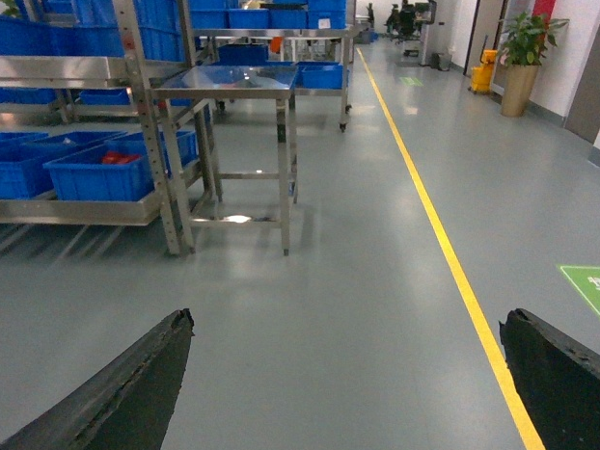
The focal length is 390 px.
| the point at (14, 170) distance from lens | 162.5 centimetres |
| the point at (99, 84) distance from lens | 134.8 centimetres |
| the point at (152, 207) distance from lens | 168.2 centimetres |
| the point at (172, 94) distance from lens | 151.0 centimetres |
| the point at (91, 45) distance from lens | 175.7 centimetres |
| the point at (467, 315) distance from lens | 150.7 centimetres |
